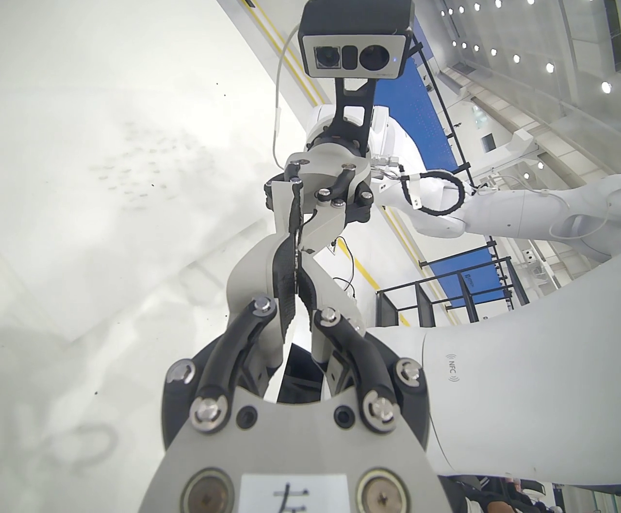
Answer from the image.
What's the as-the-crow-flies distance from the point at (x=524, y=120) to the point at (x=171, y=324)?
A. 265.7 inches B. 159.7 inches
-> A
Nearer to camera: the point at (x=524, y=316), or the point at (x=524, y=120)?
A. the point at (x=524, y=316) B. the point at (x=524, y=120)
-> A
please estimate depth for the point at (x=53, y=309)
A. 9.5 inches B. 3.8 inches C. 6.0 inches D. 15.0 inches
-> C
